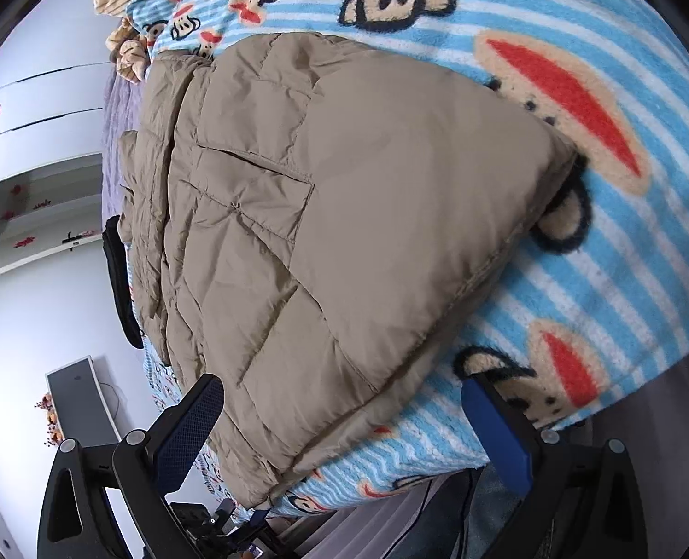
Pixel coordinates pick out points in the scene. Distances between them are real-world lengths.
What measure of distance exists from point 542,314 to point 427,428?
0.289ft

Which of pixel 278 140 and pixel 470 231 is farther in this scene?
pixel 278 140

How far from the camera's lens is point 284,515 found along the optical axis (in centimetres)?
33.0

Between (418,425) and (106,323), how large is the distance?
230.1 cm

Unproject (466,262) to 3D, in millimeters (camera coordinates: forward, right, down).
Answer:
(75, 35, -5)

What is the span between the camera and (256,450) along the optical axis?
0.194 m

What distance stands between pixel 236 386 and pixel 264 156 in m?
0.168

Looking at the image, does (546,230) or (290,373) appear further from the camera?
(290,373)

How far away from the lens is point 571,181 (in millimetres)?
68

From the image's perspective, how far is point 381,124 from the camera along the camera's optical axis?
3.61 inches

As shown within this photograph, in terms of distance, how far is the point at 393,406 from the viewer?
0.400 feet

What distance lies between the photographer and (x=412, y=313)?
0.089m

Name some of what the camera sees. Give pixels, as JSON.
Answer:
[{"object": "monkey-print blanket", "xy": [603, 281]}]

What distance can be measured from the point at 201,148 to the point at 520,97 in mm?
222

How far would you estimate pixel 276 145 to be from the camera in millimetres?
145

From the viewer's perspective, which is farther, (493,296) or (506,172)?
(493,296)

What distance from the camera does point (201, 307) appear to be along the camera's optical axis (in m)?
0.221

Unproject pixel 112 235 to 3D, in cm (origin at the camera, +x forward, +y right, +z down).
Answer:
(70.5, -77.7, -16.1)
